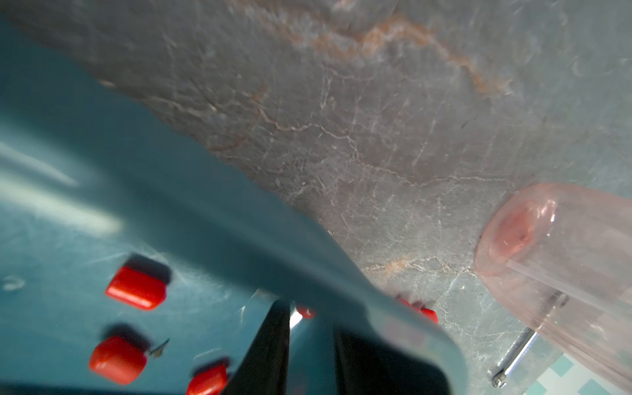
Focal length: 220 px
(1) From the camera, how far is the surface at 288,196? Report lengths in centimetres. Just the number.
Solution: 9.5
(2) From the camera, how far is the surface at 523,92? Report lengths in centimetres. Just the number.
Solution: 11.5
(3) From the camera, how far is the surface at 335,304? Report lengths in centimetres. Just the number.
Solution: 9.2
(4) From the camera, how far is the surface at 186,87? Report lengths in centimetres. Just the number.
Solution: 7.0
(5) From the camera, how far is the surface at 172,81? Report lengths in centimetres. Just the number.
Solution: 6.8
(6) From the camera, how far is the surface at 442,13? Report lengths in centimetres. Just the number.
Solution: 8.7
